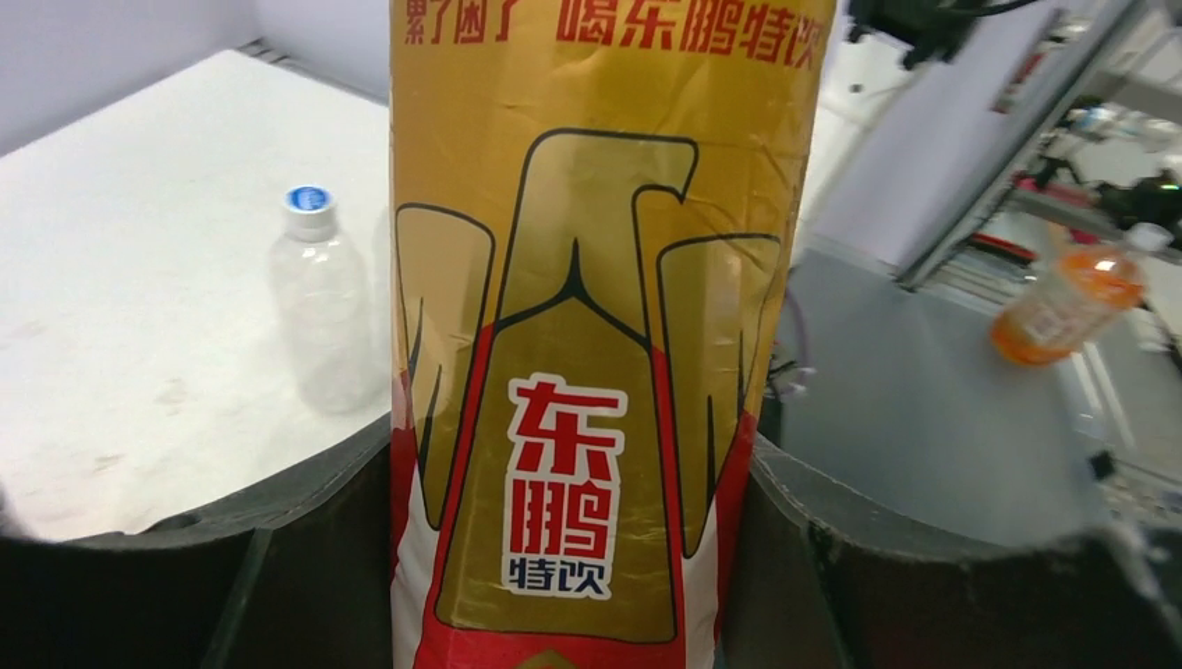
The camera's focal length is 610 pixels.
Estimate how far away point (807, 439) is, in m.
0.622
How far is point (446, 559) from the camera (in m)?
0.088
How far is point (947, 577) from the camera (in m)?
0.045
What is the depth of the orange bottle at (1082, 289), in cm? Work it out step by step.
True size ≈ 9.1 cm
Opposite edges: (1059, 258), (1107, 324)
Size in the image = √((1107 − 1059)² + (324 − 258)²) = 82 px
Distance from the camera = focal length × true size ÷ size in the image = 610 × 9.1 ÷ 82 = 67.7 cm
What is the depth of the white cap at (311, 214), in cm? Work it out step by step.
True size ≈ 3.5 cm
Opposite edges: (309, 185), (313, 241)
Size in the image = √((313 − 309)² + (241 − 185)²) = 56 px
Distance from the camera = focal length × true size ÷ size in the image = 610 × 3.5 ÷ 56 = 38.1 cm
